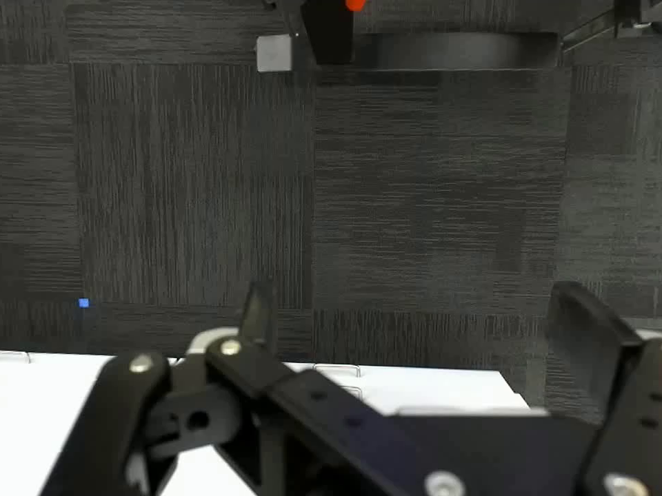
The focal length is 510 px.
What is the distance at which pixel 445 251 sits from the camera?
1.339m

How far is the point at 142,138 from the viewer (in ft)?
4.384

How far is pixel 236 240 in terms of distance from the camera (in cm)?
136.9

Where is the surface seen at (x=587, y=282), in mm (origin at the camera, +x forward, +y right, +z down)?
(1333, 668, 91)

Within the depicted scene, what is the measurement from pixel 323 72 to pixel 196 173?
0.425 metres

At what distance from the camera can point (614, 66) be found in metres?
1.244

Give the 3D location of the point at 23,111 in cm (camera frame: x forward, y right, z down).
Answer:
(133.7, -82.4, -36.4)

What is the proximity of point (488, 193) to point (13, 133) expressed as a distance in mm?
1272

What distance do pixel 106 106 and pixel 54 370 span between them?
0.686m

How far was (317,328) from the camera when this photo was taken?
1392 mm

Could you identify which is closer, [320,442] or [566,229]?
[320,442]

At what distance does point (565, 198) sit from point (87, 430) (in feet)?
4.525

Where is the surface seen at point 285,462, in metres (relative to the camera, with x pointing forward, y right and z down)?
(0.099, -0.009, 0.042)

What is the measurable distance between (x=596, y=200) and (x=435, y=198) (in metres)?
0.403

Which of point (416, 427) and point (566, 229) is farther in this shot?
point (566, 229)

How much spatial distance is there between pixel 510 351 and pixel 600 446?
4.552 ft

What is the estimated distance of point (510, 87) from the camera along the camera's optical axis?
4.144 feet

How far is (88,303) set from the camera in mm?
1418

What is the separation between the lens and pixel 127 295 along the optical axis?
1.410 metres

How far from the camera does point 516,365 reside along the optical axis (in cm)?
137.5
